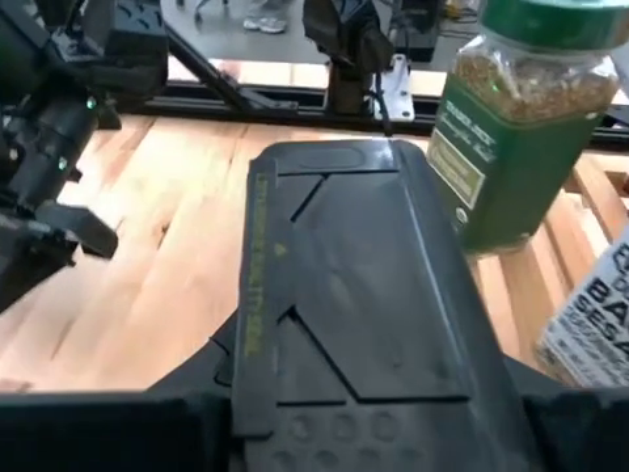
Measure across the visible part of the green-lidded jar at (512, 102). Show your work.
Actual size ≈ 5.6 cm
Opposite edges: (452, 69), (585, 142)
Apparent size = √((585 - 452)² + (142 - 69)²) = 152 px
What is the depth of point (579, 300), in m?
0.138
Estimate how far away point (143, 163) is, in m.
0.514
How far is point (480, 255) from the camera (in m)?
0.188
